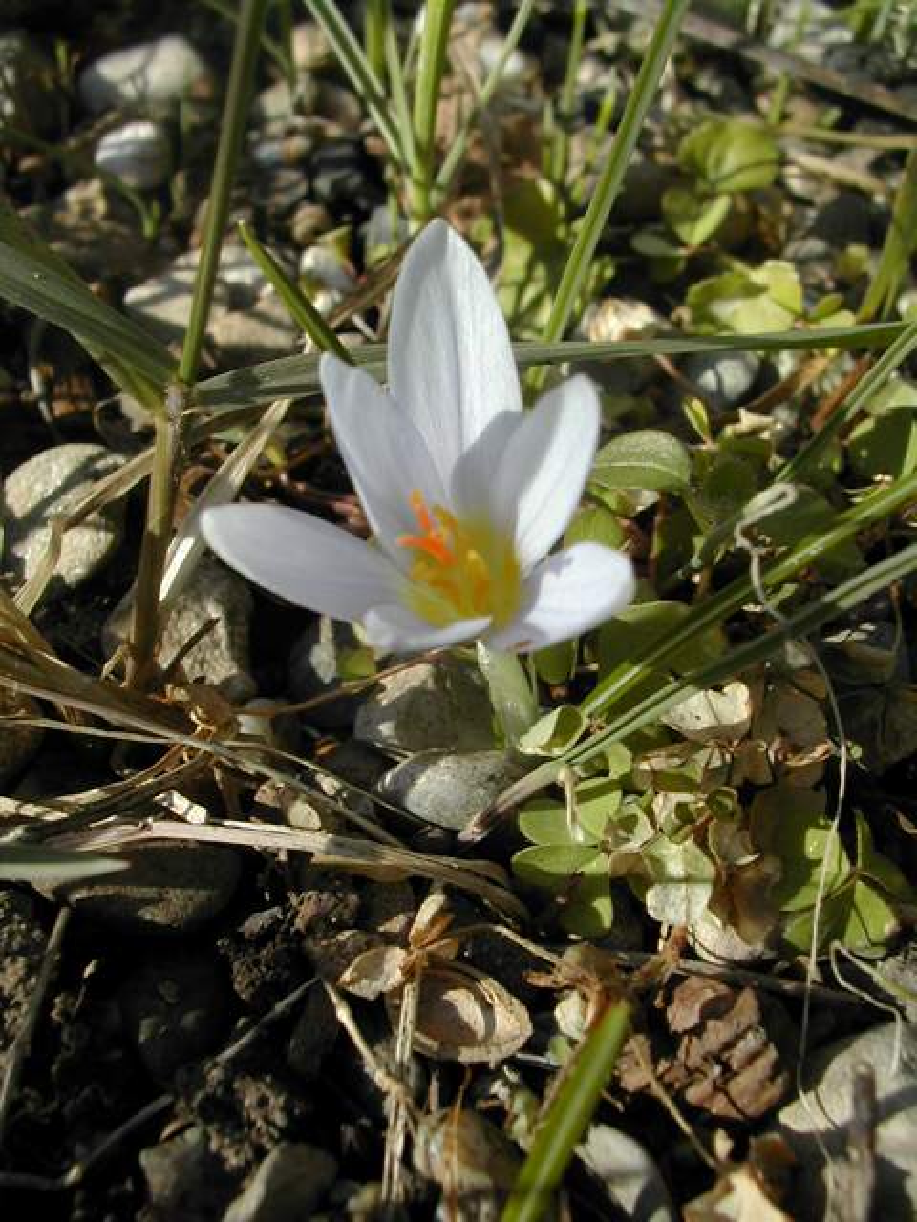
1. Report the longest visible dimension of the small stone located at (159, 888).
0.021 m
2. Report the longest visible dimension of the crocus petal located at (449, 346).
0.028 m
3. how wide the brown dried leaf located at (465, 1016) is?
0.010 m
